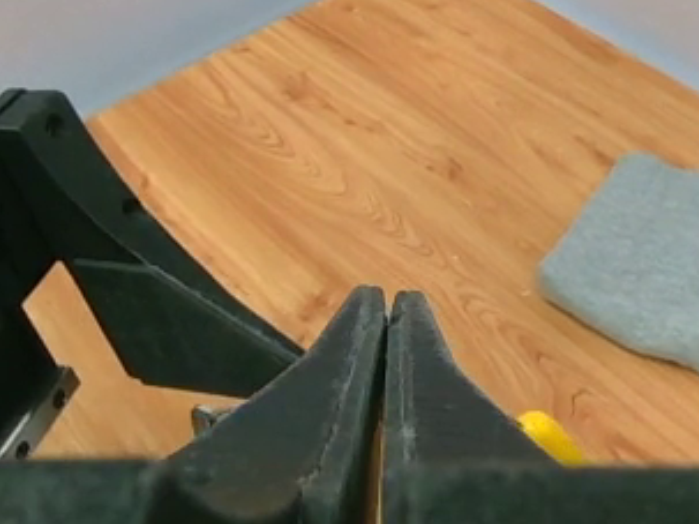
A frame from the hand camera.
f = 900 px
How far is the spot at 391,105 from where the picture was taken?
About 0.840 meters.
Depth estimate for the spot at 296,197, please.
About 0.773 meters.
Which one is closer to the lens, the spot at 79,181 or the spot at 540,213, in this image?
The spot at 79,181.
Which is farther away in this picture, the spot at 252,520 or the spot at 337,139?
The spot at 337,139.
